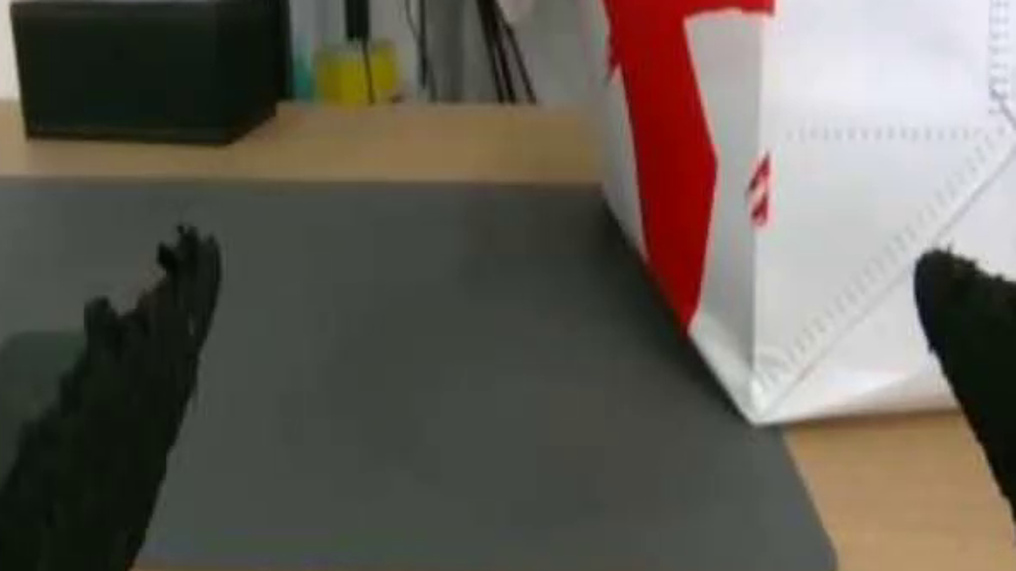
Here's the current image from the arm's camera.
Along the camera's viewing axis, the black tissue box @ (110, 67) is 73.2 cm out.
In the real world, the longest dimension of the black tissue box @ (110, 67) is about 23.4 cm.
